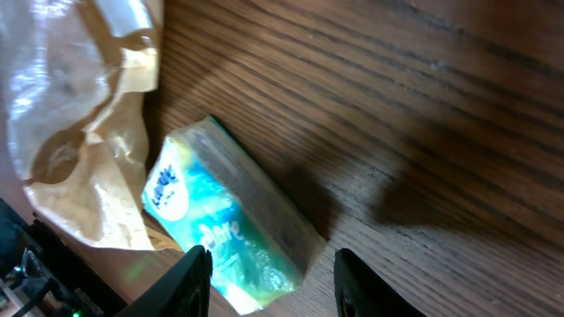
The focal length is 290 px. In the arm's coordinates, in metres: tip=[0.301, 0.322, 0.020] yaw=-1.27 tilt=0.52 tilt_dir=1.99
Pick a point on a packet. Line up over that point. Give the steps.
Packet: pixel (216, 202)
Going straight down, the gripper lands at: (290, 246)
Gap right in the image ≈ -0.029 m
Gap up in the image ≈ 0.010 m
Image right, in the arm's axes = (cos(yaw), sin(yaw)) = (cos(-1.27), sin(-1.27)) = (0.296, -0.955)
Image up, in the arm's axes = (-sin(yaw), cos(yaw)) = (0.955, 0.296)
Move = gap right × image right + gap up × image up = -0.029 × (0.296, -0.955) + 0.010 × (0.955, 0.296) = (0.001, 0.031) m
New position = tip + move = (0.301, 0.322) + (0.001, 0.031) = (0.302, 0.353) m
Distance to move = √(0.001² + 0.031²) = 0.031 m
Already lined up (within 0.02 m)? 0.031 ≥ 0.02, so no
